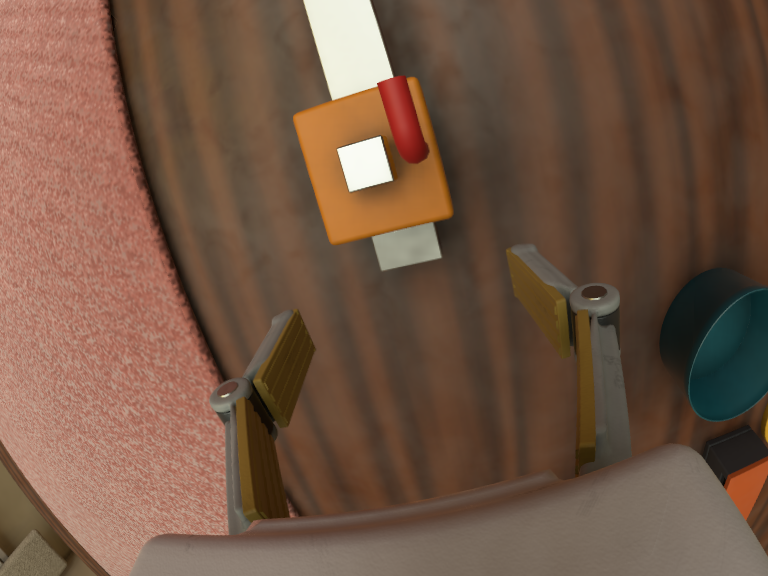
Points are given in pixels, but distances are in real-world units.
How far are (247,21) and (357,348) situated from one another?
232 mm

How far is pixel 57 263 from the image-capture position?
0.898 feet

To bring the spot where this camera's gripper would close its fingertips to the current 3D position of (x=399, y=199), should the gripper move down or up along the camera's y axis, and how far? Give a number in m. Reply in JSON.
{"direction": "up", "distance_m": 0.051}

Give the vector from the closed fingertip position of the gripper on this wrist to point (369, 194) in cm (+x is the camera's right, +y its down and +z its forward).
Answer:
(-1.7, -5.3, 0.2)

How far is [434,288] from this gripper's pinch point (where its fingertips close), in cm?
7.8

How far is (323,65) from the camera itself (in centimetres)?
18.7

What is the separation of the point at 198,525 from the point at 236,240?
14.05 inches

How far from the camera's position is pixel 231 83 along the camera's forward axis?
8.55 inches

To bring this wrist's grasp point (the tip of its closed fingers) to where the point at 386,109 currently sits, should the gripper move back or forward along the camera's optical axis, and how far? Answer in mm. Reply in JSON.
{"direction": "back", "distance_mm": 53}

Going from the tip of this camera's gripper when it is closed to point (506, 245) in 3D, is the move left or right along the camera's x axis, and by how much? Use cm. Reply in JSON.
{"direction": "right", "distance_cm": 6.3}

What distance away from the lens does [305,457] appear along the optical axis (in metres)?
0.315

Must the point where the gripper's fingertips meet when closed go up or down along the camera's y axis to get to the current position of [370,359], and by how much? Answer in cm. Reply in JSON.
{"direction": "down", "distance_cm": 3.8}

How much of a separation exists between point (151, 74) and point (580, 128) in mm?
288

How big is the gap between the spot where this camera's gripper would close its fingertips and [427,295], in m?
0.078

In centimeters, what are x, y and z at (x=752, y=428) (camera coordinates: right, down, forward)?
(35.4, 13.5, 24.5)

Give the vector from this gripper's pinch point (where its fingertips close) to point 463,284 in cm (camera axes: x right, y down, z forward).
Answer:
(3.9, -1.4, 7.0)

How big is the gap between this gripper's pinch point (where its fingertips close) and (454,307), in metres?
0.084

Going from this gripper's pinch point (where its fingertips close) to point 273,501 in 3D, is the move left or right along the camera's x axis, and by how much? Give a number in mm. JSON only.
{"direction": "left", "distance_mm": 40}

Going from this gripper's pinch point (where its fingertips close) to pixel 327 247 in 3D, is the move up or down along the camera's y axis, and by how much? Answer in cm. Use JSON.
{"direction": "up", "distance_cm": 3.7}

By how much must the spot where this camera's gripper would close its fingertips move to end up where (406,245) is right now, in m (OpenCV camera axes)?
(0.002, -0.035, 0.044)
